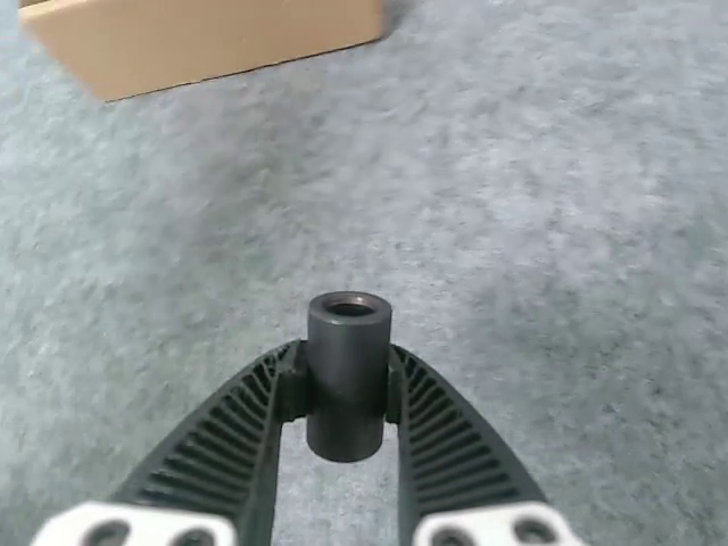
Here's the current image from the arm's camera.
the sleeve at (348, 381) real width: 18 millimetres.
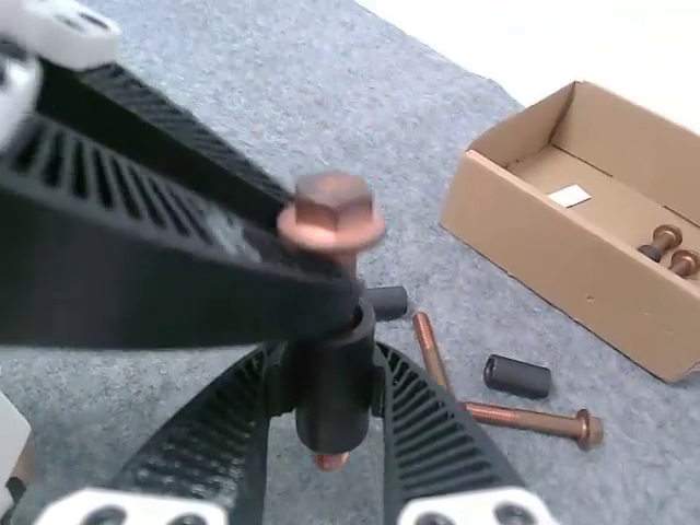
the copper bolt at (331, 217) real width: 19 millimetres.
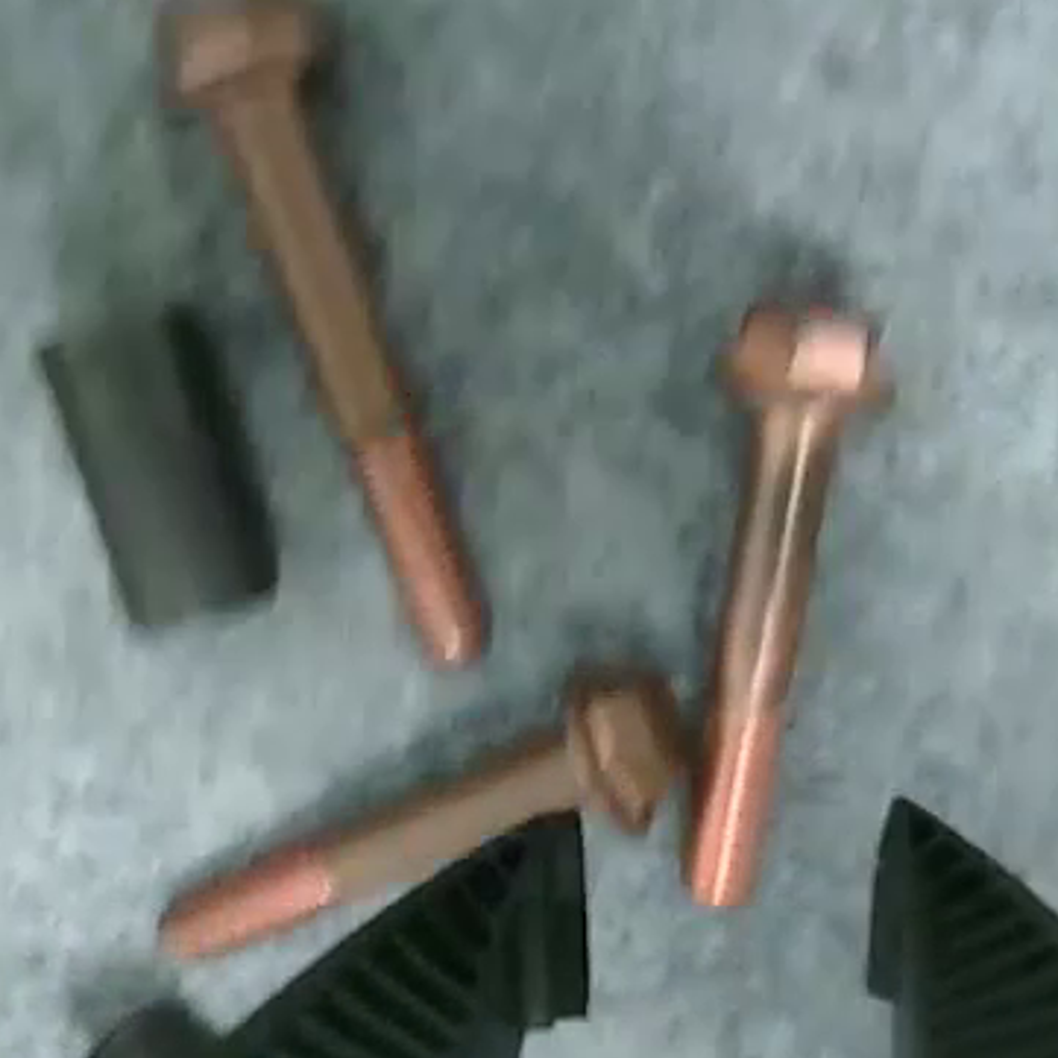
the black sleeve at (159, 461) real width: 19 millimetres.
